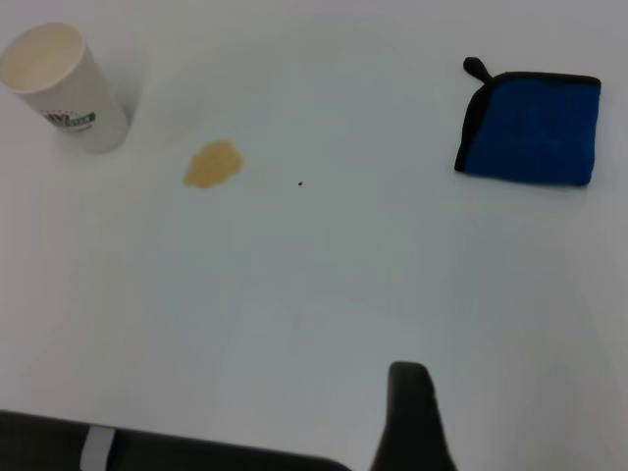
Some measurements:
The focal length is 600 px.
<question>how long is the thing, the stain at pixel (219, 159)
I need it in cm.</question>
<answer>My estimate is 6.2 cm.</answer>
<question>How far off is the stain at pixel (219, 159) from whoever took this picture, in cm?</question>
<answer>I'd say 60.2 cm.</answer>
